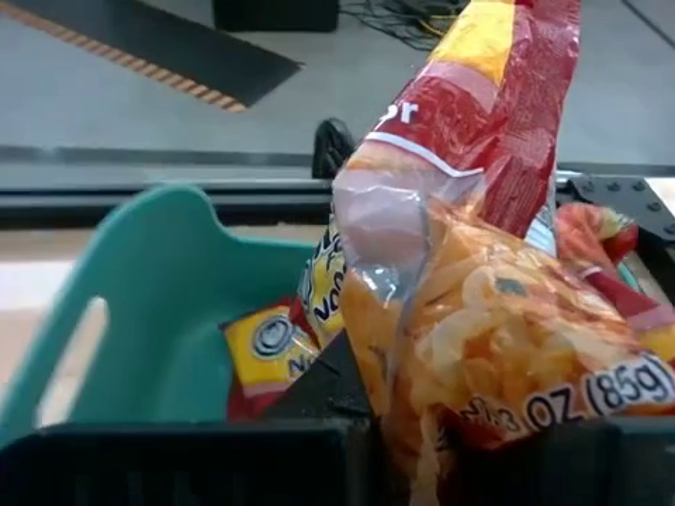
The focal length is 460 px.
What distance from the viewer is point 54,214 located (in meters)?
0.292

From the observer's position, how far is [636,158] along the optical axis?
1.873 meters

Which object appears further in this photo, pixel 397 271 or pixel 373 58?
pixel 373 58

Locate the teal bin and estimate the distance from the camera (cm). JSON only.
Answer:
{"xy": [131, 301], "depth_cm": 18.2}

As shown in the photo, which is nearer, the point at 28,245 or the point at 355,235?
the point at 355,235

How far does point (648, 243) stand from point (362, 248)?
294 millimetres

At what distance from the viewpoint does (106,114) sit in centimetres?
175.3

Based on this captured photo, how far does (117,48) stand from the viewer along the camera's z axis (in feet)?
6.688

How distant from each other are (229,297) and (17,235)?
0.514 ft

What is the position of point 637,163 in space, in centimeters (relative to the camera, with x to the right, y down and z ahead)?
(125.6, -37.4, 184.2)

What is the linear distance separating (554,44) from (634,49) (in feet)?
10.377

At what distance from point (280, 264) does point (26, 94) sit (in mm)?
2041

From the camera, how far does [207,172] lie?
5.163ft

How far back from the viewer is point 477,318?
6.2cm

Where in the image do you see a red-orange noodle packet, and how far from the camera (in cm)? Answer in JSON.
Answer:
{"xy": [509, 323], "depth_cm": 5.9}

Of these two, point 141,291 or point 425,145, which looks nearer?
point 425,145

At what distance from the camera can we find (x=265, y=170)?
1.598m

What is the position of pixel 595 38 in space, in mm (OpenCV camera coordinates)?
(1515, -1259, 2593)

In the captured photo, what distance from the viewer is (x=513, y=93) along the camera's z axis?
9.9 cm
